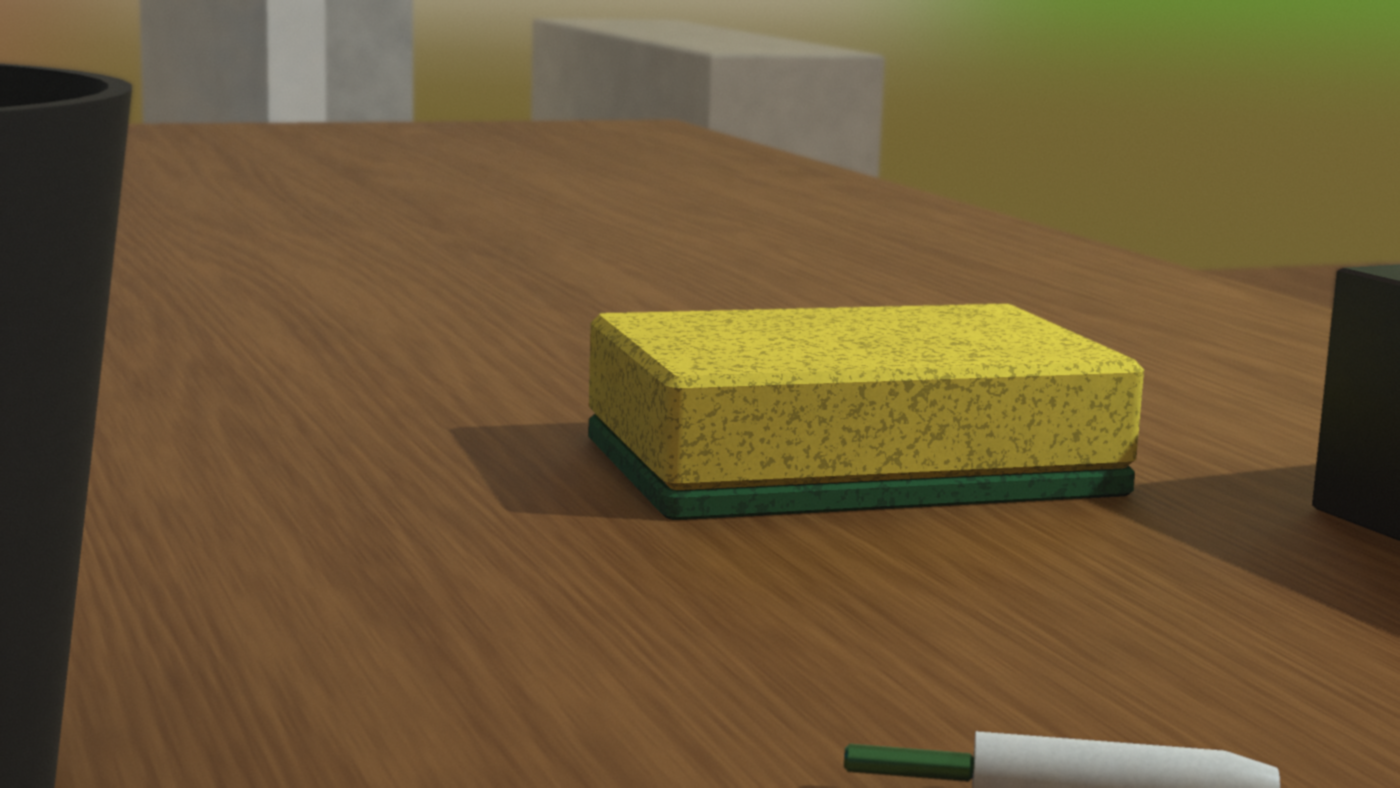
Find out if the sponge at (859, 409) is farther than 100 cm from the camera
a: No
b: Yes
a
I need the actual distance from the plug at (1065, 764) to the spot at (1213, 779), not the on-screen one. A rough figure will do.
2 cm.
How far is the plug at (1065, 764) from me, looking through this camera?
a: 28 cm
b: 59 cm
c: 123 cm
a
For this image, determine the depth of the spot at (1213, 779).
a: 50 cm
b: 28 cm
b
